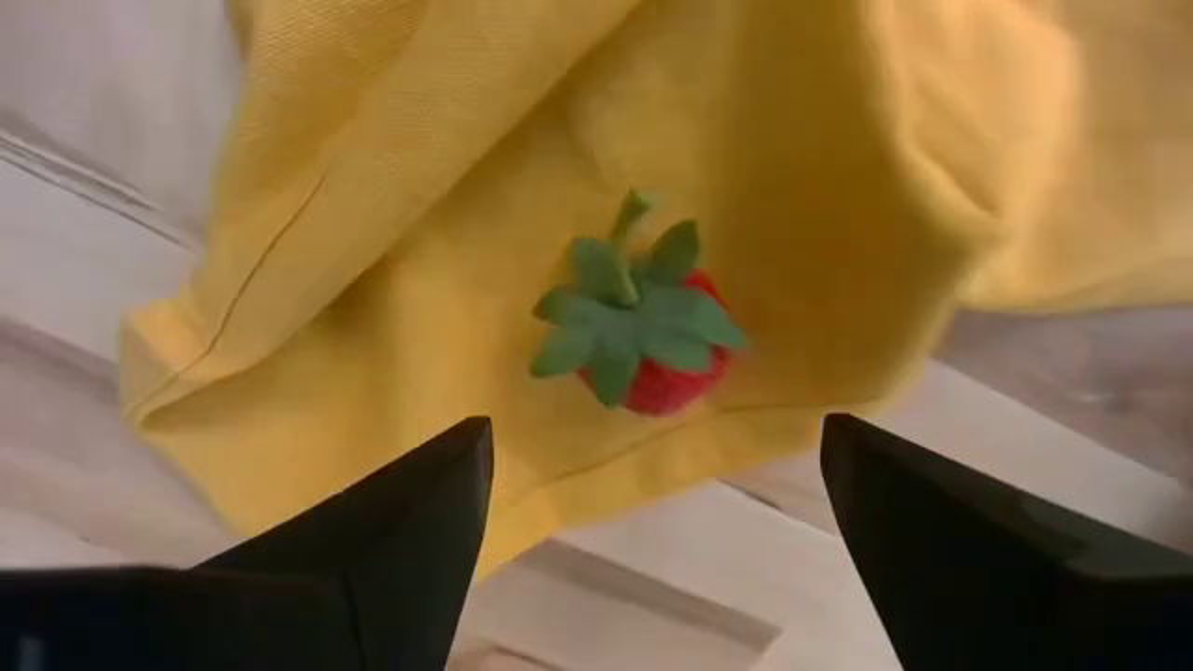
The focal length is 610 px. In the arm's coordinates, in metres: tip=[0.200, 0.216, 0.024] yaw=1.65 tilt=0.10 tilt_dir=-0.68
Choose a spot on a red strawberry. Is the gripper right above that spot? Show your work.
Red strawberry: at (642, 340)
Going straight down, the gripper lands at: (664, 400)
Gap right in the image ≈ -0.005 m
Gap up in the image ≈ 0.014 m
Image right, in the arm's axes = (cos(yaw), sin(yaw)) = (cos(1.65), sin(1.65)) = (-0.079, 0.997)
Image up, in the arm's axes = (-sin(yaw), cos(yaw)) = (-0.997, -0.079)
Move = gap right × image right + gap up × image up = -0.005 × (-0.079, 0.997) + 0.014 × (-0.997, -0.079) = (-0.014, -0.006) m
Goal = tip + move = (0.200, 0.216) + (-0.014, -0.006) = (0.186, 0.210) m
Distance to move = √((-0.014)² + (-0.006)²) = 0.015 m
Lined up (within 0.02 m)? 0.015 < 0.02, so yes
